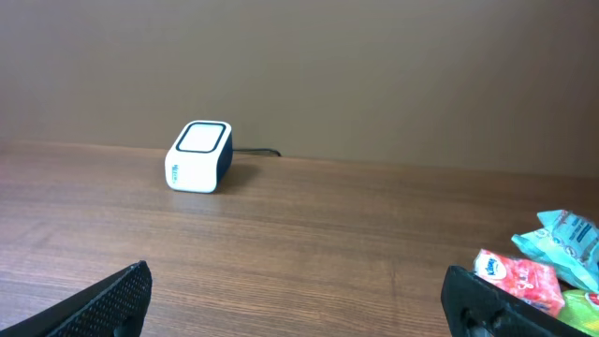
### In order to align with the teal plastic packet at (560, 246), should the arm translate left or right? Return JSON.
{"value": "right"}

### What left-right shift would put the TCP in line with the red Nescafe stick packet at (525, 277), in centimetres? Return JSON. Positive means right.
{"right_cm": 23}

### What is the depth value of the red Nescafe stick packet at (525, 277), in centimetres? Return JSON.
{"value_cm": 31}

